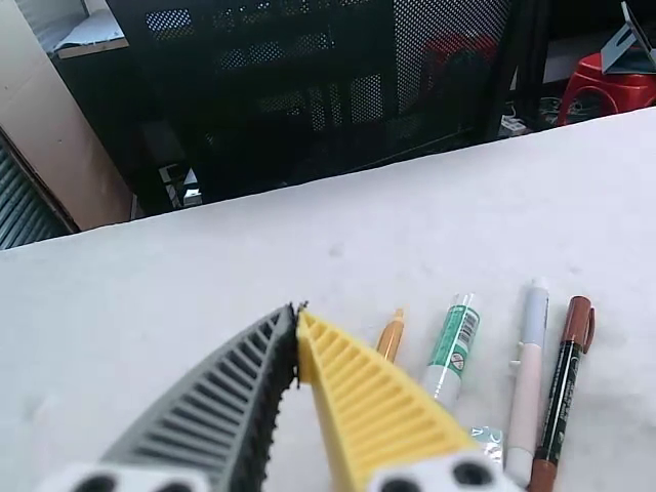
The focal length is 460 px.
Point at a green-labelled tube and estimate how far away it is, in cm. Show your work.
Pixel: (452, 344)
Edges: (435, 344), (467, 354)
Apparent size = sqrt((467 - 435)^2 + (354 - 344)^2) = 34 px
True size: about 1.8 cm
Distance from the camera = focal length * true size / apparent size = 460 * 1.8 / 34 = 24.4 cm
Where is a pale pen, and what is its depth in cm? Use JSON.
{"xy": [528, 349], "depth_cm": 25.8}
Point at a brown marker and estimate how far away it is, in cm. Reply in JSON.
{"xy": [565, 373], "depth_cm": 24.0}
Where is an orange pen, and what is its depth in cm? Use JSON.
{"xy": [390, 334], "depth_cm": 27.9}
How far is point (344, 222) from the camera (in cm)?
39.3
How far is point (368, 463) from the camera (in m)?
0.082
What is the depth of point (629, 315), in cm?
27.2
